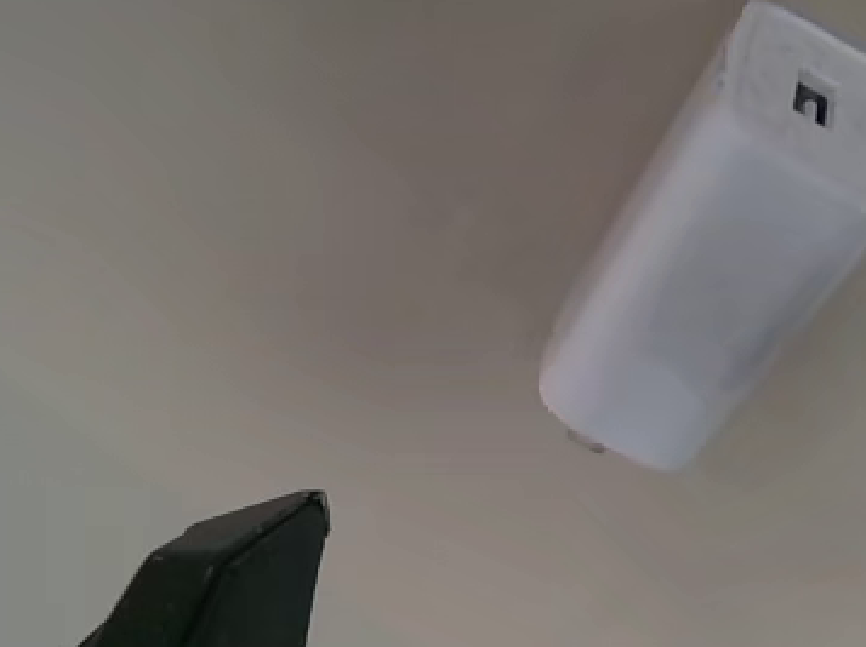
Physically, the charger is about 62 mm in length.
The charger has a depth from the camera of 115 mm.
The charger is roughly 27 mm across.
